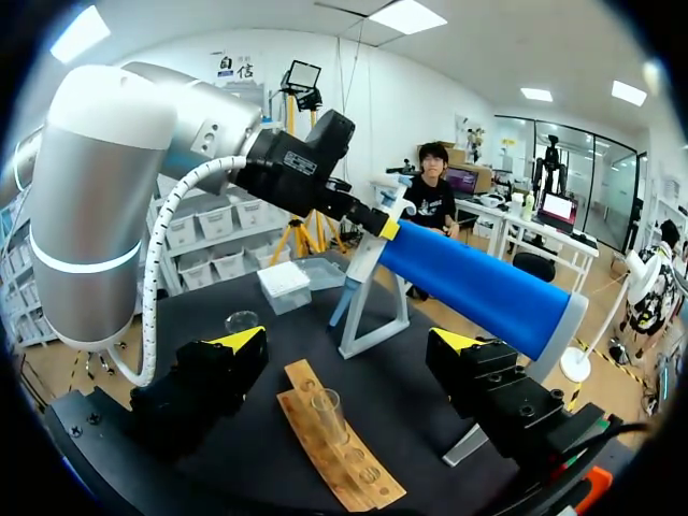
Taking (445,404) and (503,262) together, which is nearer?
(503,262)

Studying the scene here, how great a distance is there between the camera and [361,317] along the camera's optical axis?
50.9cm

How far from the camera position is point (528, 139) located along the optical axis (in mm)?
3519

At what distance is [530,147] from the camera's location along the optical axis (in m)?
3.544

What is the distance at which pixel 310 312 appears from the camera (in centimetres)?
52.9

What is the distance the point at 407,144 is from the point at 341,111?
1.184m

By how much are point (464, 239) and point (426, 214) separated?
5.282ft

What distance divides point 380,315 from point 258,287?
0.357 metres

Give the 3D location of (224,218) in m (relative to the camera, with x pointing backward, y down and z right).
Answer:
(-1.536, -0.247, -0.949)

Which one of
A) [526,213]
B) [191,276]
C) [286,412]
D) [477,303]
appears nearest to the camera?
[477,303]

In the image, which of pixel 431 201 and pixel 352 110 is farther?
pixel 352 110

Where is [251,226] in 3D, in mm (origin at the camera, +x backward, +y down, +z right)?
(-1750, -205, -807)

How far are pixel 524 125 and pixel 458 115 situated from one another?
6.899 feet

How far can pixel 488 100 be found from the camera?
371.1 cm

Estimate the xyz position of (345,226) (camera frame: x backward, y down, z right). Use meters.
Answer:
(-2.794, -0.306, -0.037)

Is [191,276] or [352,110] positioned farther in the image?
[352,110]

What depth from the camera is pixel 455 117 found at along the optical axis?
329.6 cm

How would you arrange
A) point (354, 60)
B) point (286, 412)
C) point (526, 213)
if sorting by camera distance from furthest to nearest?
point (354, 60), point (526, 213), point (286, 412)

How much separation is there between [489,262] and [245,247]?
208.6 centimetres

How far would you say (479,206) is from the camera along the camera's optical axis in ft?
4.928

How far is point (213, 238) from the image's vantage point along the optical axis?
1.554 meters

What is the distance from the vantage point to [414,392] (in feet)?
1.049

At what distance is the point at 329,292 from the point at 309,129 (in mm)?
2090
